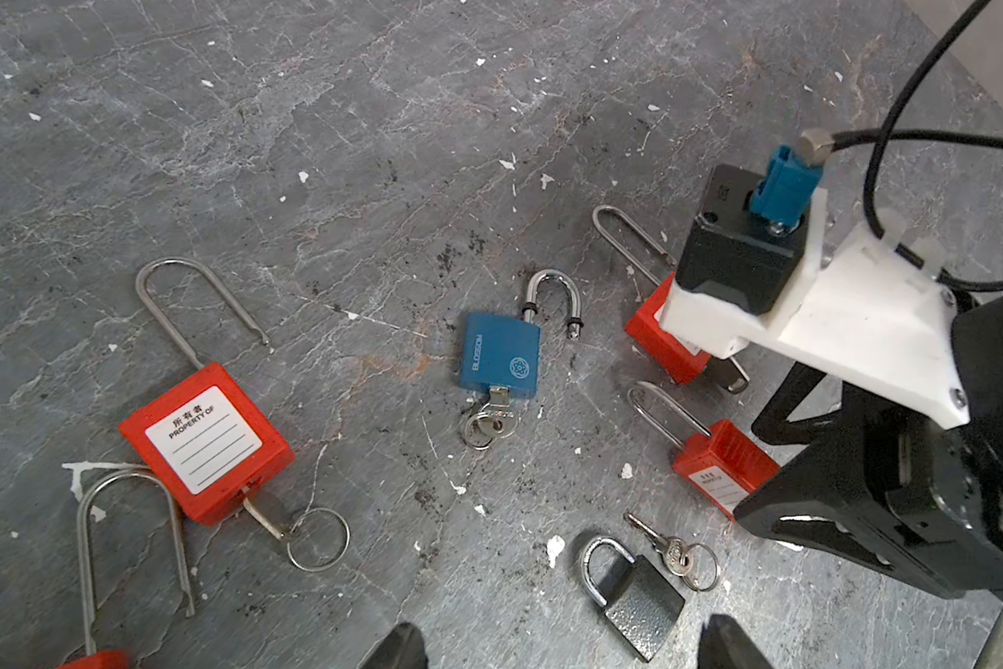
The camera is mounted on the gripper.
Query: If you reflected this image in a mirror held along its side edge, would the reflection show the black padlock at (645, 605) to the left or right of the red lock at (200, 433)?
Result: left
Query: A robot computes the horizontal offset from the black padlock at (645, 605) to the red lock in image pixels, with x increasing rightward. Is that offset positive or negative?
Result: negative
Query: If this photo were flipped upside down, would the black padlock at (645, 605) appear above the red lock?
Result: yes
